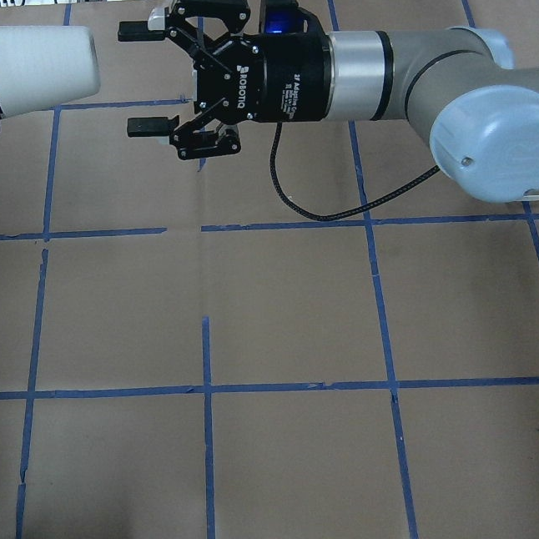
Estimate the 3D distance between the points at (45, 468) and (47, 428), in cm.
4.9
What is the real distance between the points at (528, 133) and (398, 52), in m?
0.138
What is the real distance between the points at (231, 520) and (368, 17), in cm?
84.7
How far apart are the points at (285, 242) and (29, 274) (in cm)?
38.4
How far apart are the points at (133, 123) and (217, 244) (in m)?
0.366
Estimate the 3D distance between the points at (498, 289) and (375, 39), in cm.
50.7
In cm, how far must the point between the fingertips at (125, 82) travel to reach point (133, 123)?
4.3
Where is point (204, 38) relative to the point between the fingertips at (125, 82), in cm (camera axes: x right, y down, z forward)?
6.8, -3.3, -1.3
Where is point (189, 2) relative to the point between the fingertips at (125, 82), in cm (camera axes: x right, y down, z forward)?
5.6, -4.5, -5.9
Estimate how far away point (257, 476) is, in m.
0.739
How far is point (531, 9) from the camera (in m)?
1.026
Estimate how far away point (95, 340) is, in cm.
82.4
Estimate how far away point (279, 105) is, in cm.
48.3
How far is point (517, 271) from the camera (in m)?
0.831
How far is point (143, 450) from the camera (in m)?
0.756
